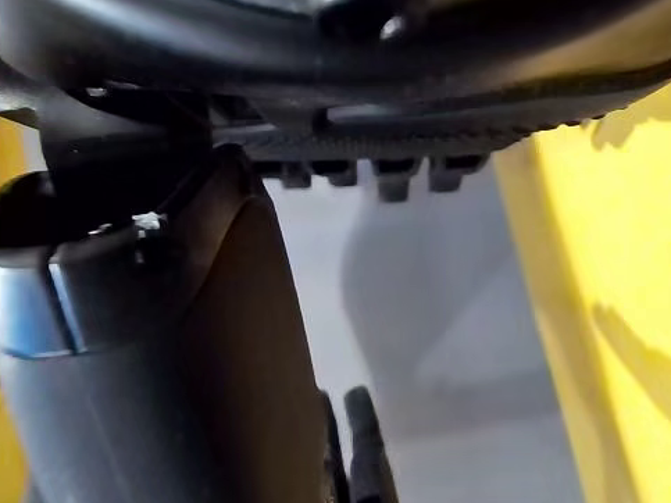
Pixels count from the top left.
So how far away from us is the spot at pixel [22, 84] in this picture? 6.4 centimetres
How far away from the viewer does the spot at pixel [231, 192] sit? 6.8 centimetres
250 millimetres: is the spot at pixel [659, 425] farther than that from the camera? No
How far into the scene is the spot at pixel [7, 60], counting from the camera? 6.1 centimetres
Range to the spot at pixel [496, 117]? 7.6 centimetres
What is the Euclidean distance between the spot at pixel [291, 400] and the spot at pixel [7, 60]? 7.5 centimetres
